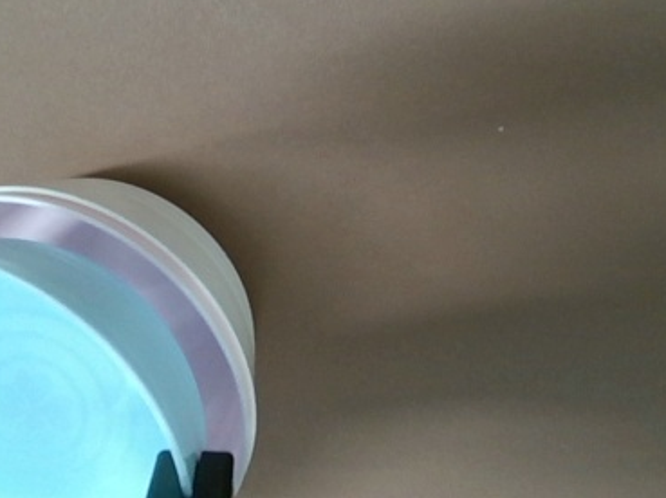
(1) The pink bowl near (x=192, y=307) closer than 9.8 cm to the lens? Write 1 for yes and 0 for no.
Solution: 0
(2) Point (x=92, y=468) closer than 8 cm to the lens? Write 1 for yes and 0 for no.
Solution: 0
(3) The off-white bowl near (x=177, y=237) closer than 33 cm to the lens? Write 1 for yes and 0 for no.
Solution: 1
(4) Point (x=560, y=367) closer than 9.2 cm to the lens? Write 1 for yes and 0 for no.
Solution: 0
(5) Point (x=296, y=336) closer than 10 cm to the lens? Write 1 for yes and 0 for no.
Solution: 0
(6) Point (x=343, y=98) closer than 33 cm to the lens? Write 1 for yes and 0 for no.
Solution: 1
